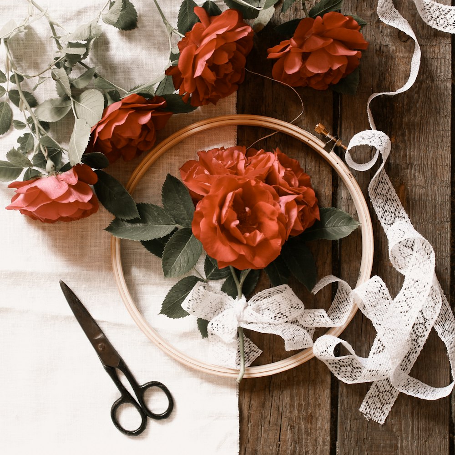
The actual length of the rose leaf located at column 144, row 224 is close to 54 mm.
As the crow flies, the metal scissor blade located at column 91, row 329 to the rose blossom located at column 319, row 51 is 288 mm.
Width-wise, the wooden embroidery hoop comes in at 213 mm.
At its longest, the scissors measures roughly 136 mm.
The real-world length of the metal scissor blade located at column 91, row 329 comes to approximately 85 mm.
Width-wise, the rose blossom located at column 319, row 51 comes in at 75 mm.
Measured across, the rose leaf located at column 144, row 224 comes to 30 mm.
